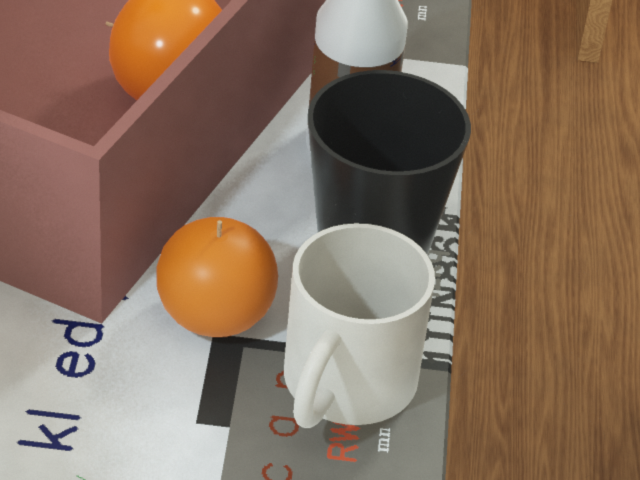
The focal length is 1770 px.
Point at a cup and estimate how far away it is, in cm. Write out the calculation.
Location: (385, 139)
Edges: (309, 141), (456, 172)
Size in the image = sqrt((456 - 309)^2 + (172 - 141)^2) = 150 px
Physical size: about 8.2 cm
Distance from the camera = focal length * physical size / size in the image = 1770 * 8.2 / 150 = 96.8 cm
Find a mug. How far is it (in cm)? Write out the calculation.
Location: (349, 349)
Edges: (350, 424), (368, 224)
Size in the image = sqrt((368 - 350)^2 + (424 - 224)^2) = 201 px
Physical size: about 10.7 cm
Distance from the camera = focal length * physical size / size in the image = 1770 * 10.7 / 201 = 94.2 cm
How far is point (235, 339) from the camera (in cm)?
97.7
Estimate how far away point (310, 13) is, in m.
1.112
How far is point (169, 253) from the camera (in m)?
0.950
